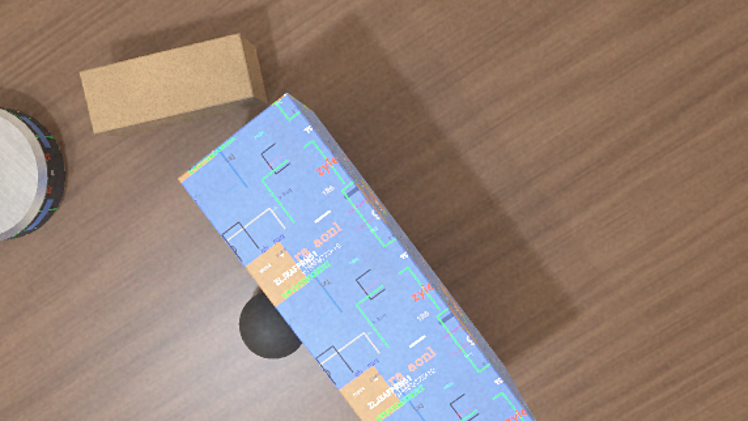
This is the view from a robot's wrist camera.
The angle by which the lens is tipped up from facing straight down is 3°.
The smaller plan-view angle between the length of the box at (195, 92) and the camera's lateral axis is 12°.
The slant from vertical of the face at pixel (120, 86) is 90°.
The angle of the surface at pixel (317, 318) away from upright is 90°.
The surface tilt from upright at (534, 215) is 90°.
